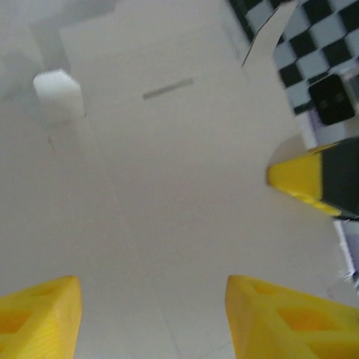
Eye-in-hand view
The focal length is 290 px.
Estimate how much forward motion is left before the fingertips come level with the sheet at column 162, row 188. 12 centimetres
